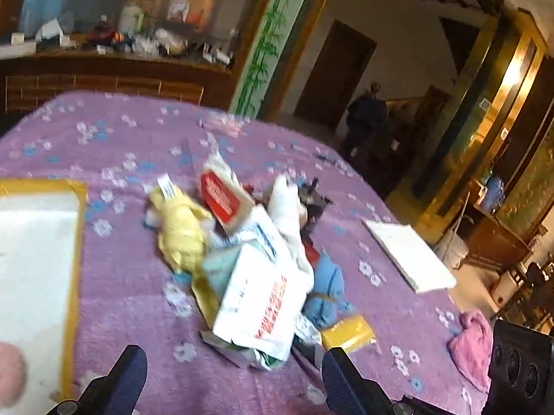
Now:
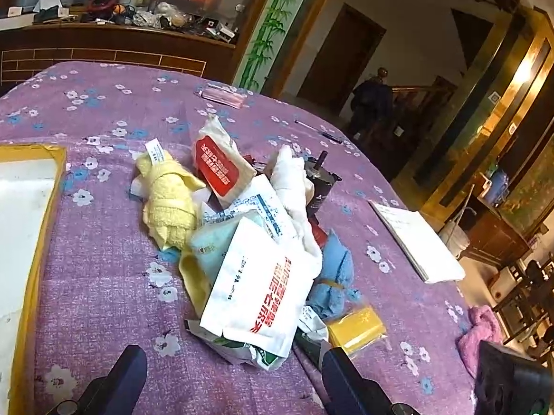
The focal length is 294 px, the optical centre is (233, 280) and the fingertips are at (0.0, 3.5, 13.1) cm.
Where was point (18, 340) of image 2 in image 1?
[58, 350]
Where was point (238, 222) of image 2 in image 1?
[241, 248]
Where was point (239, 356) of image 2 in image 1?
[245, 359]
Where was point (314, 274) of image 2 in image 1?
[307, 289]
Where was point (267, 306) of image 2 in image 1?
[268, 317]
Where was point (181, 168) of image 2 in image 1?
[190, 201]
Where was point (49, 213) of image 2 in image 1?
[76, 242]
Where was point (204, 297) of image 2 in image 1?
[214, 313]
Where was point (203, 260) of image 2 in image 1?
[212, 281]
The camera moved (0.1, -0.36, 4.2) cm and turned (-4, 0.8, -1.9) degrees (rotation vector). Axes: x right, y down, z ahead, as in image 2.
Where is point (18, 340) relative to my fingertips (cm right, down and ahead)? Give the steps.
Same point in image 1: (58, 350)
Lens distortion: too large to triangulate
Depth by eye ~ 11.7 cm
Right of the camera ~ -10.9 cm
Down from the camera ~ 3.0 cm
From the fingertips = (right, down, depth) - fingertips = (-10.9, 3.0, 11.7) - (0.0, 3.5, 13.1) = (-10.9, -0.5, -1.4) cm
Between the fingers? no
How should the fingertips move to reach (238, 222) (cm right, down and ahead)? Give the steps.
Same point in image 1: (241, 248)
Lens distortion: small
Without the rotation = (241, 248) rotated by (4, -0.8, 1.9) degrees = (238, 227)
Parallax in y = 227 - 222 = 5 px, too small to triangulate
Depth by eye ~ 18.7 cm
Right of the camera = (x - centre x) * depth / focal length = (238 - 233) * 18.7 / 294 = 0.3 cm
Down from the camera = (y - centre y) * depth / focal length = (222 - 280) * 18.7 / 294 = -3.7 cm
From the fingertips = (right, down, depth) - fingertips = (0.3, -3.7, 18.7) - (0.0, 3.5, 13.1) = (0.3, -7.2, 5.6) cm
Between the fingers? no
